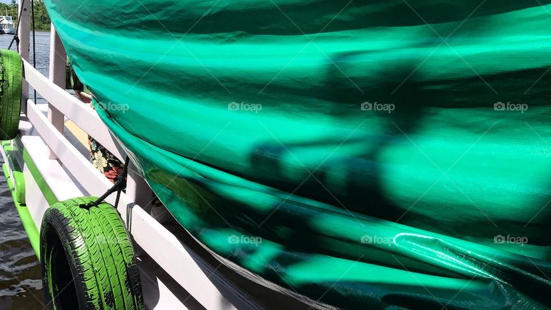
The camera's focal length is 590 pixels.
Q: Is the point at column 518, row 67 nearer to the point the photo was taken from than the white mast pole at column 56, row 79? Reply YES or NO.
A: YES.
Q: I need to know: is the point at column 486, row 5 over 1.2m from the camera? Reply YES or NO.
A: YES.
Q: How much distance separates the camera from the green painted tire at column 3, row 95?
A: Around 3.86m.
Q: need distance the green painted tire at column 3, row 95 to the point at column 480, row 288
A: Around 3.20m.
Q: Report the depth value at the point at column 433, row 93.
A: Around 1.70m.
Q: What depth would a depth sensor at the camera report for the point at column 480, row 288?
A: Around 1.63m.
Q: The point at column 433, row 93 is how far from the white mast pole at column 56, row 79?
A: Around 2.40m.
